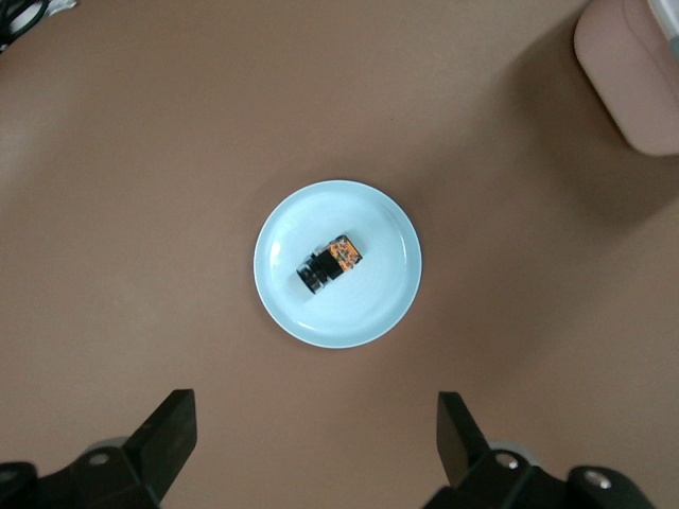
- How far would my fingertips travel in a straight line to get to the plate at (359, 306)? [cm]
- The gap is 31.1 centimetres.
